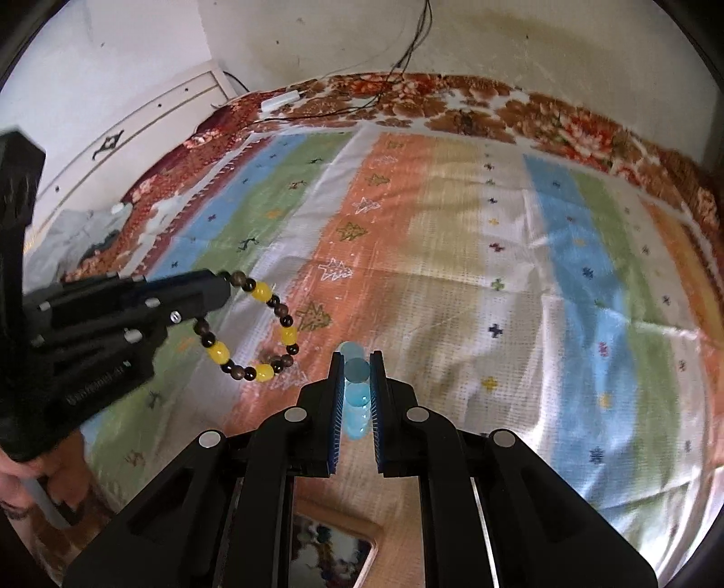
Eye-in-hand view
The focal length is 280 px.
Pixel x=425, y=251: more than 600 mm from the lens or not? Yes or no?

No

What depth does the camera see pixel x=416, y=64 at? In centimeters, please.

66.3 cm

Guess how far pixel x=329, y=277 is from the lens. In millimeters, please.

329 mm

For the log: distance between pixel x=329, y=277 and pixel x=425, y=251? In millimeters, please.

121 mm

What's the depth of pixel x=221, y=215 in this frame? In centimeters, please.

44.2 cm

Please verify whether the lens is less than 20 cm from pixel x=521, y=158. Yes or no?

No

